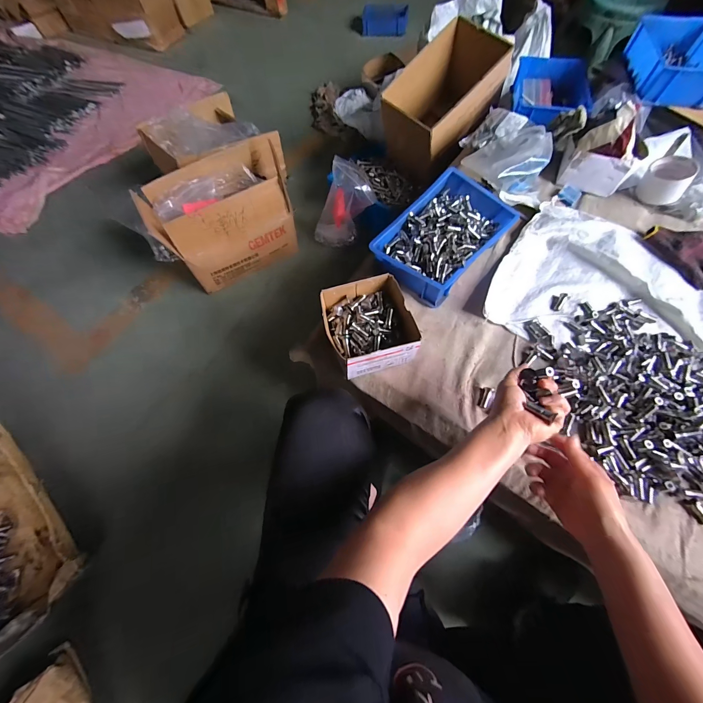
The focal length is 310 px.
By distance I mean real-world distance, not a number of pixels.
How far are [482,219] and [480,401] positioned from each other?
36.8cm

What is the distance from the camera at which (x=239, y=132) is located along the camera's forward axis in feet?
3.347

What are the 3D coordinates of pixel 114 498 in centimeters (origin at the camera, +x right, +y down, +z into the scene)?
(-58.8, 36.5, 77.5)

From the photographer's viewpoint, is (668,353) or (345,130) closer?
(668,353)

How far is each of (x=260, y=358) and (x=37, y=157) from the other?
149.2cm

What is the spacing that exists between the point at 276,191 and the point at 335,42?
63.62 inches

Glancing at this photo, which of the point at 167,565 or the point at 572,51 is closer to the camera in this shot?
the point at 167,565

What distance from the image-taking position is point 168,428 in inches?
34.29

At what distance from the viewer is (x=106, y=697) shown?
62.7cm

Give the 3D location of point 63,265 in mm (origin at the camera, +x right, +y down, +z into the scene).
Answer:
(-1098, -327, 1186)

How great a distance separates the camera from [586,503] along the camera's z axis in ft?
1.149

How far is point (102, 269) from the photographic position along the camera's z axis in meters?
1.189

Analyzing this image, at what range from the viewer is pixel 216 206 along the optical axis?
2.769 feet

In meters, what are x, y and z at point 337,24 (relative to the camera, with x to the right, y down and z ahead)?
(-0.084, -1.988, 1.891)

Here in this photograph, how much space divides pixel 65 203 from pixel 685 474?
204.6cm

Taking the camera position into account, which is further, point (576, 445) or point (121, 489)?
point (121, 489)

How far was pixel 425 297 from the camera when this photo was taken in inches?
24.31

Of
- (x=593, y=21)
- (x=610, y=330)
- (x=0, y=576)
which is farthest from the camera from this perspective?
(x=593, y=21)

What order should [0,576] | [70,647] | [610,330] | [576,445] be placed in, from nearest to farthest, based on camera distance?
[576,445]
[610,330]
[70,647]
[0,576]

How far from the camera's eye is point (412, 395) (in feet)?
1.798

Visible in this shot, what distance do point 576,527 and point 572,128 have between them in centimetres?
84.6

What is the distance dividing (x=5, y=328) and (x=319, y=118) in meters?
1.460

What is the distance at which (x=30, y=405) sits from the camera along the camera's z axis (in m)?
0.889
